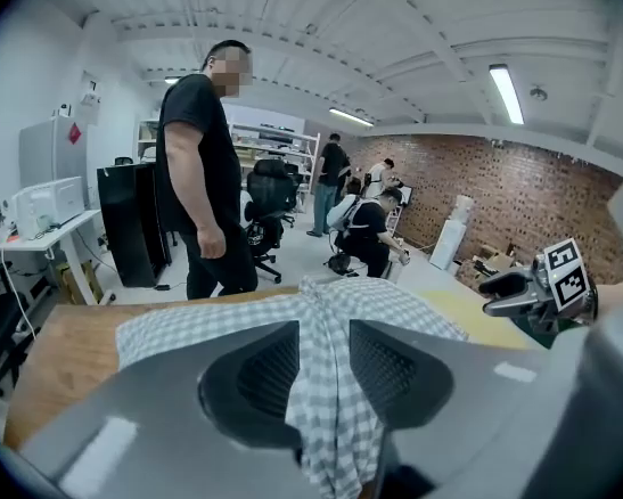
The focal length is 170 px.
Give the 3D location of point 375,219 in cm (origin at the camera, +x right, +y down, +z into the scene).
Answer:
(58.7, -27.7, 150.7)

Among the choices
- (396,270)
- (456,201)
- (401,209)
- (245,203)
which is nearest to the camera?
(245,203)

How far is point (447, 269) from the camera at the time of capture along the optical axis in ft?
7.32

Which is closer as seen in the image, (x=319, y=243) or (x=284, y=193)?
(x=284, y=193)

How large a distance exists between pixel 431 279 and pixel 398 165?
104.60 inches

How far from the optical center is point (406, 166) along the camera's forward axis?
3.14 metres

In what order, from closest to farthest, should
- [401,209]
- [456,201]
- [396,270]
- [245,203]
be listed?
[245,203]
[396,270]
[456,201]
[401,209]

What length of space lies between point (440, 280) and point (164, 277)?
10.329 ft

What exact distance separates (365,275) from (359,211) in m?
0.78

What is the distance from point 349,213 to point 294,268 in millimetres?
816

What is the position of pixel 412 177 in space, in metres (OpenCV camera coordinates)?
(2.068, -1.478, 3.018)

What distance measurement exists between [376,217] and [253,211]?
109.8 centimetres

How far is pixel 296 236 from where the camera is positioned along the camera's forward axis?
2629 mm

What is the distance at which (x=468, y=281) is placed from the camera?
186.4cm

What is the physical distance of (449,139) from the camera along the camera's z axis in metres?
2.29

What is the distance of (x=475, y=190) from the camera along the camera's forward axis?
2.01 metres

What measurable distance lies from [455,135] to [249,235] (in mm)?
3805

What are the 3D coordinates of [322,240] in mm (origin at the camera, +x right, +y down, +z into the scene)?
(175, -132, 2640)

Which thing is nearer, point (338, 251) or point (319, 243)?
point (338, 251)

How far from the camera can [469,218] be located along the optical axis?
6.943ft

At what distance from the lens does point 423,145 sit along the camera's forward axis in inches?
108.83

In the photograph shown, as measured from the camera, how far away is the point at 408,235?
313.0 cm

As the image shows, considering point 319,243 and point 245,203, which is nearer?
point 245,203
